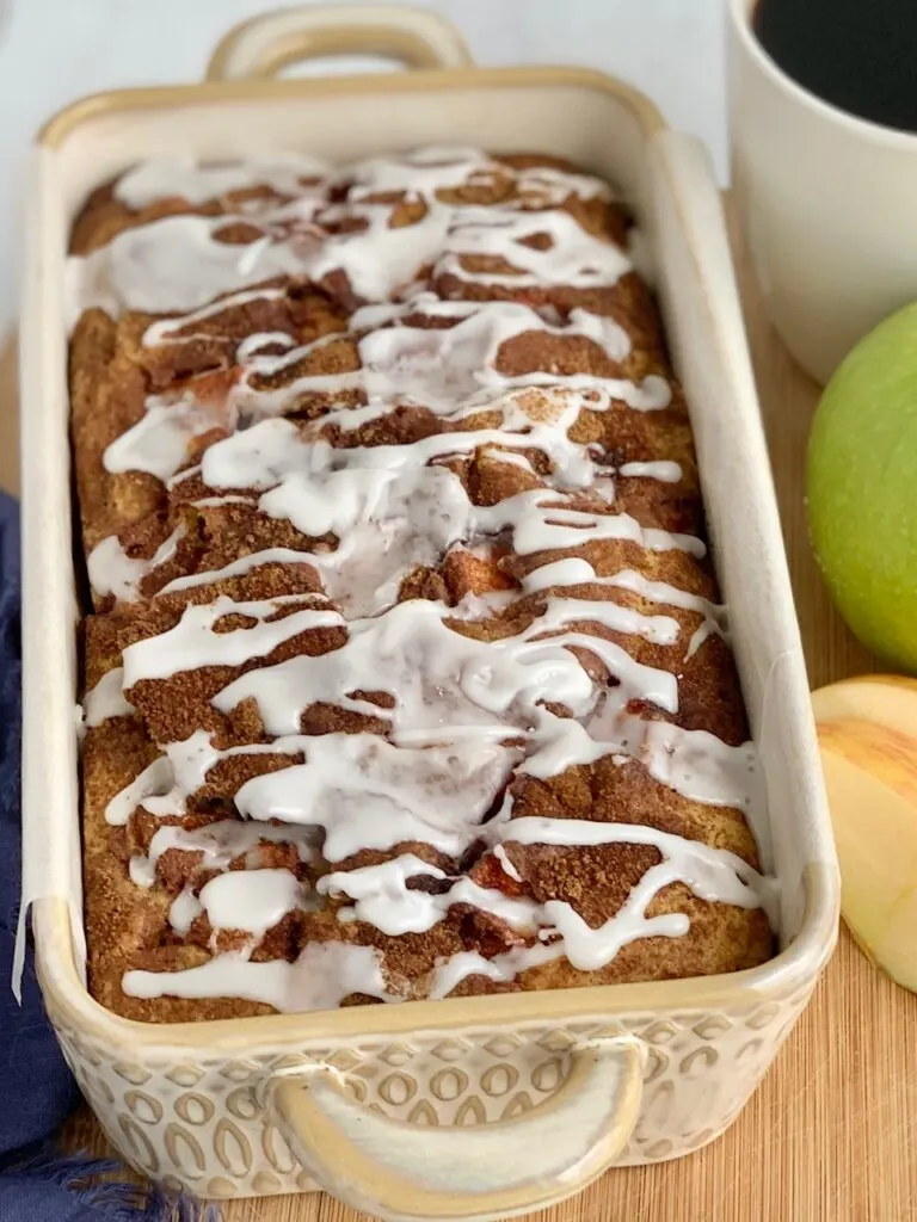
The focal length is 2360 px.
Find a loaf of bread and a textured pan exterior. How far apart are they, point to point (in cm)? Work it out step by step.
Loaf of bread: at (392, 594), depth ≈ 48.1 cm
Textured pan exterior: at (410, 1045), depth ≈ 41.8 cm
Difference in the image plane ≈ 8.0 cm
Depth difference = 48.1 − 41.8 = 6.3 cm
Straight-line distance = √(difference in the image plane² + depth difference²) = √(8.0² + 6.3²) = 10.2 cm
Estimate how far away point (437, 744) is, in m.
0.46
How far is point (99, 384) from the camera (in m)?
0.53
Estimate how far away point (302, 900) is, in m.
0.45
